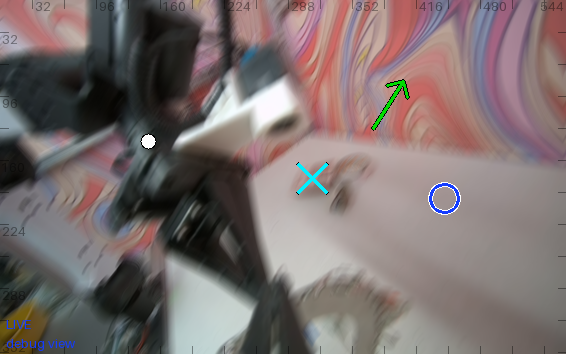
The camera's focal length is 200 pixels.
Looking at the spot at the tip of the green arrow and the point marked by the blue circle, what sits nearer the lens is the point marked by the blue circle.
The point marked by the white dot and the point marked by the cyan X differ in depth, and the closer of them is the point marked by the white dot.
